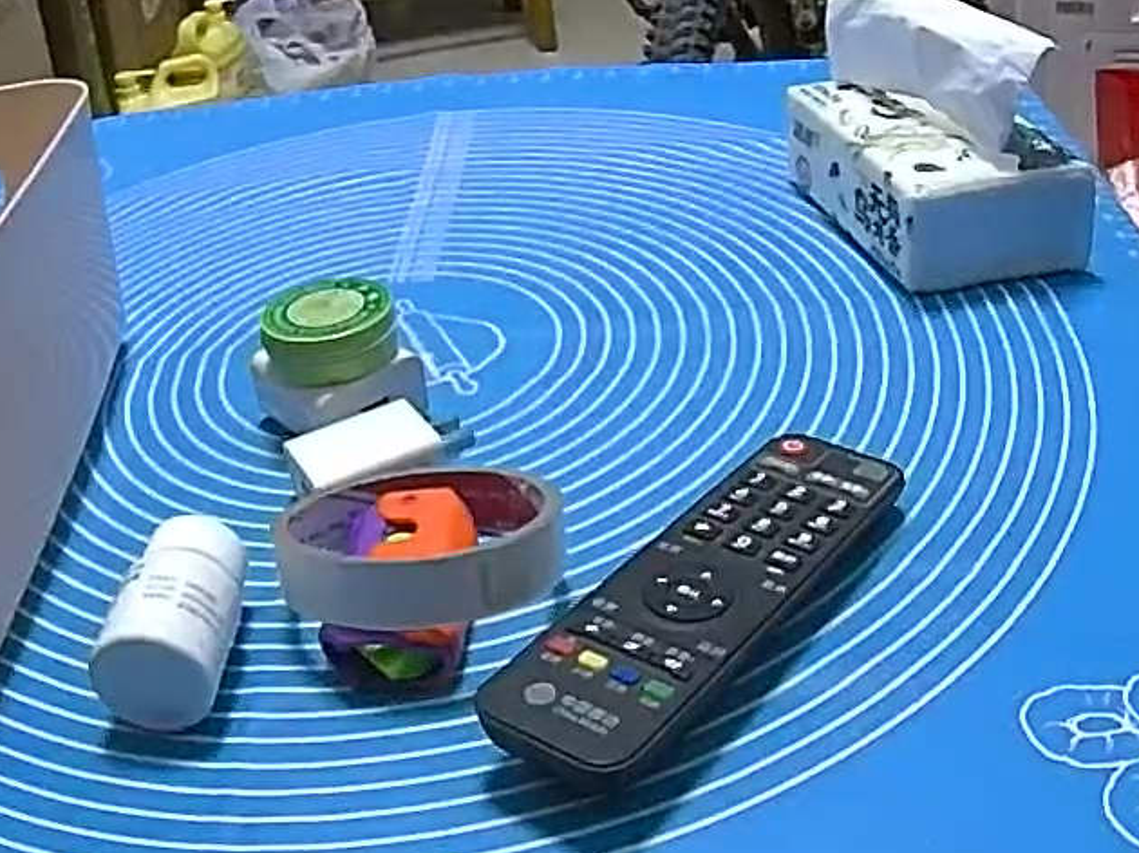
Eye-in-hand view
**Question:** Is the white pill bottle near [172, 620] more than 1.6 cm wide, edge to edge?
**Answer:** Yes

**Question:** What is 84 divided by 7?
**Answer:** 84 divided by 7 is 12.

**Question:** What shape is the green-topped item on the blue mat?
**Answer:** It is round, like a short cylinder.

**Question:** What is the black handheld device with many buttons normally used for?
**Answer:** Controlling a TV or set-top box

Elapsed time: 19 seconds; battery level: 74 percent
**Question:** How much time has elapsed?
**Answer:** 19 seconds

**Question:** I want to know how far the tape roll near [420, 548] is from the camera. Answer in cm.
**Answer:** From where the picture was taken, the tape roll near [420, 548] is about 39.7 cm away.

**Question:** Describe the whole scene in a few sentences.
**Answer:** A table is covered by a blue mat printed with white rings. On it are a remote control, a white bottle, a roll of tape around some colourful pieces, a white plug adapter, a green round container and a pack of tissues. Yellow jugs and a plastic bag can be seen in the background.

